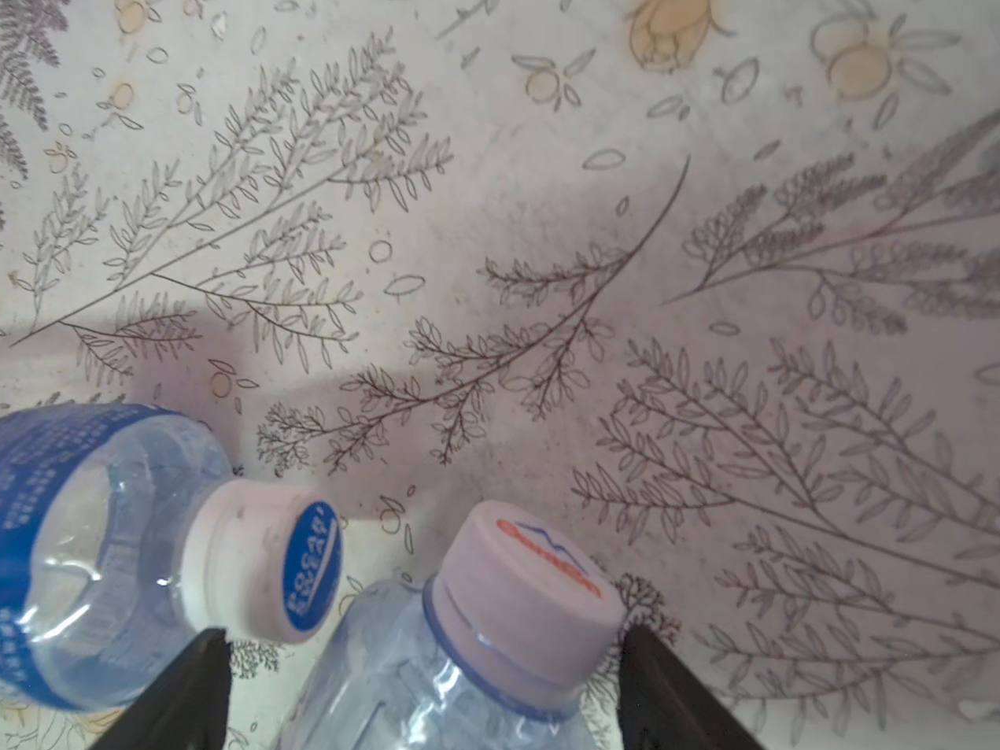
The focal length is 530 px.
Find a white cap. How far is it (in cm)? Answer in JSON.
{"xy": [258, 572], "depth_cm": 10.2}
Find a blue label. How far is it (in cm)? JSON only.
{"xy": [311, 569], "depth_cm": 11.2}
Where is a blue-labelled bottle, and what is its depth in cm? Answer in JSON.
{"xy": [27, 549], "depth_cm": 10.0}
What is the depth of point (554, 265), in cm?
12.8
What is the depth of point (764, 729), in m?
0.112
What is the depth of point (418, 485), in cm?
13.9
